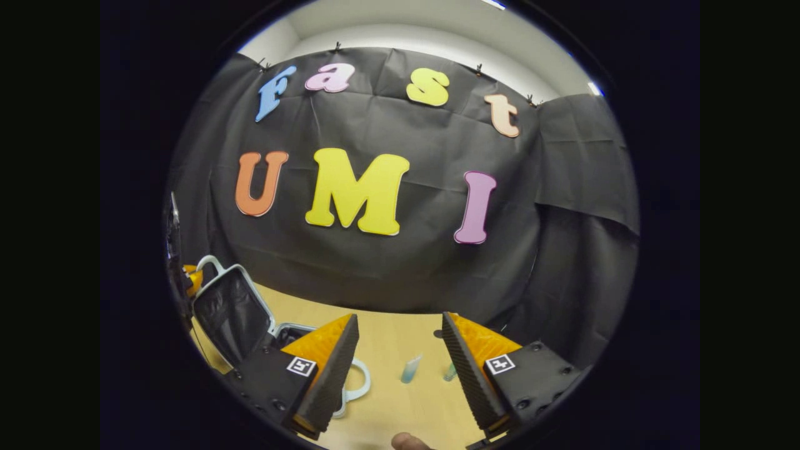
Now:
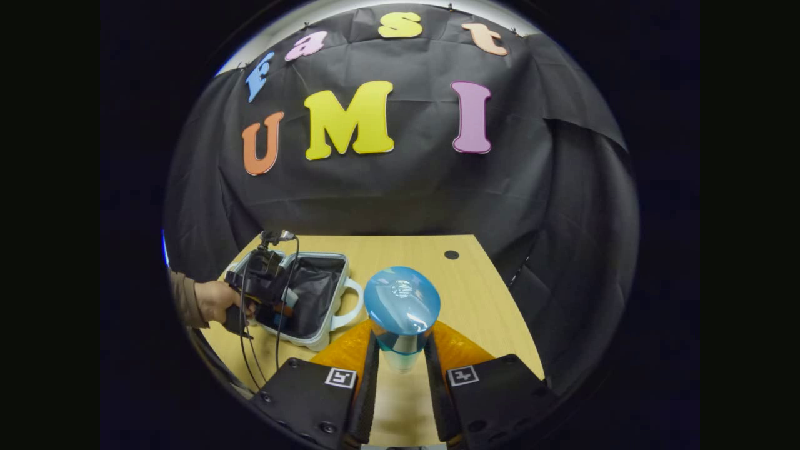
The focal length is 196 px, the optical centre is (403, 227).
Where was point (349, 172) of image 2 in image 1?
[348, 248]
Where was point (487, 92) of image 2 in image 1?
[494, 183]
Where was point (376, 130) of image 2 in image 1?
[384, 211]
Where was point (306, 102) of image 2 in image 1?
[316, 155]
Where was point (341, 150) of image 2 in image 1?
[345, 223]
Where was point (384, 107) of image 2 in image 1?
[397, 188]
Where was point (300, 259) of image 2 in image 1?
[288, 329]
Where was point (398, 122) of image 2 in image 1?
[407, 206]
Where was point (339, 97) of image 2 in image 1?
[352, 161]
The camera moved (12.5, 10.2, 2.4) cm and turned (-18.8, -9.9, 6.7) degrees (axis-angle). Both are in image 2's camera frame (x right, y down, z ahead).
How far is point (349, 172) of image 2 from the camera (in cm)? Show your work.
Same point in image 1: (348, 248)
Lens distortion: too large to triangulate
Estimated depth ≈ 69.2 cm
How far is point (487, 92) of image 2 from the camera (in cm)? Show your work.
Same point in image 1: (494, 183)
Lens distortion: too large to triangulate
Estimated depth ≈ 50.3 cm
